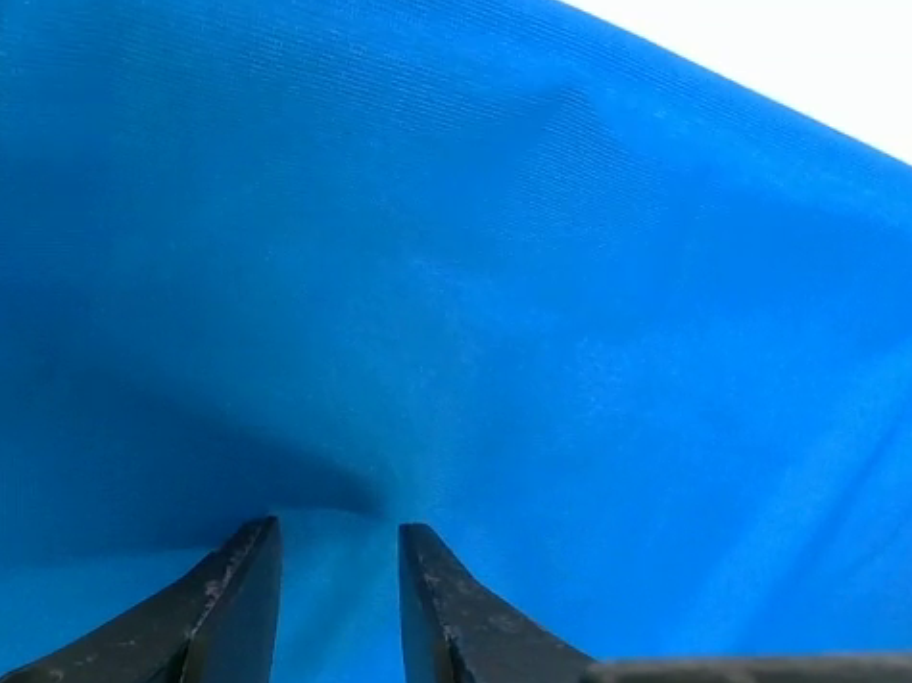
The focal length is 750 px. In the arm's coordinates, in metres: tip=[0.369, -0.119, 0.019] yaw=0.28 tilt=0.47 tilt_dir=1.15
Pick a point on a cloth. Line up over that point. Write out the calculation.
Cloth: pixel (346, 258)
Where the gripper would land: (327, 514)
Error right in the image ≈ 0.004 m
Error up in the image ≈ 0.054 m
Image right, in the arm's axes = (cos(yaw), sin(yaw)) = (cos(0.28), sin(0.28)) = (0.961, 0.276)
Image up, in the arm's axes = (-sin(yaw), cos(yaw)) = (-0.276, 0.961)
Move = error right × image right + error up × image up = 0.004 × (0.961, 0.276) + 0.054 × (-0.276, 0.961) = (-0.011, 0.053) m
Target = tip + move = (0.369, -0.119) + (-0.011, 0.053) = (0.358, -0.066) m
Distance to move = √((-0.011)² + 0.053²) = 0.054 m
Already lined up (within 0.02 m)? 0.054 ≥ 0.02, so no
